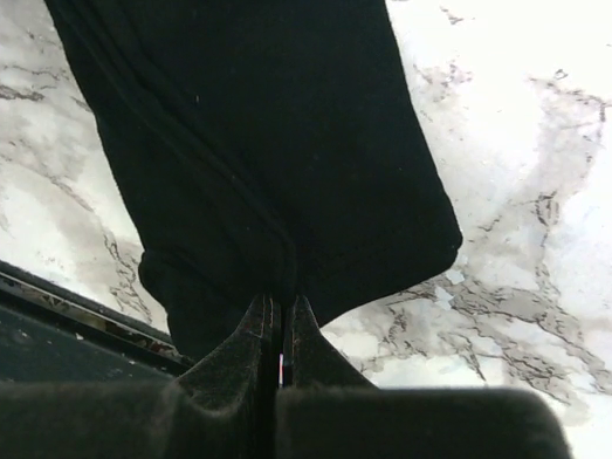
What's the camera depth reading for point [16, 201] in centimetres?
17.0 centimetres
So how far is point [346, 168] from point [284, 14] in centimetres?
5.1 centimetres
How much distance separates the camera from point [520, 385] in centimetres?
20.3 centimetres
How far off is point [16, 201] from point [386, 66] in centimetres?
14.1 centimetres
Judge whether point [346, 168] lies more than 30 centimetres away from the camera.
no
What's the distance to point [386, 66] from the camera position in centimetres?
14.5 centimetres
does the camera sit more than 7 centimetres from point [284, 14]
yes
